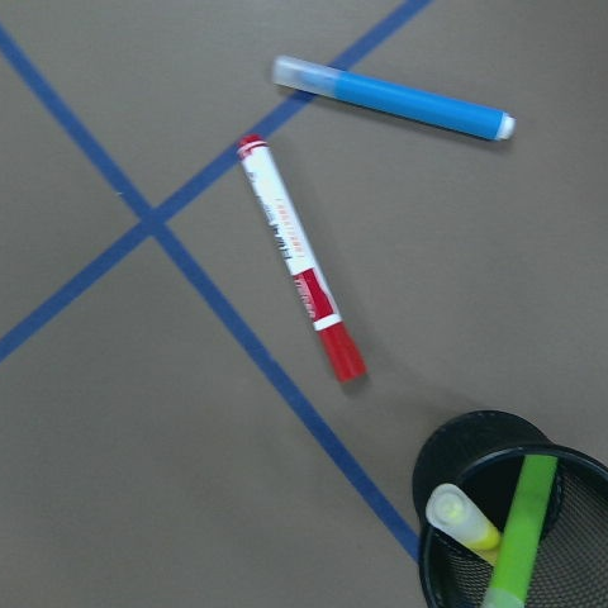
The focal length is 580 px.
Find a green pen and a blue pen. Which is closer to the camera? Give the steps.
Green pen: pixel (511, 579), depth: about 23.9 cm
Blue pen: pixel (423, 107), depth: about 31.5 cm
Depths: 23.9 < 31.5
Answer: green pen
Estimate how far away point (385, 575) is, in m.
0.323
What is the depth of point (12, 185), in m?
0.336
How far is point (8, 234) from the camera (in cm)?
33.5
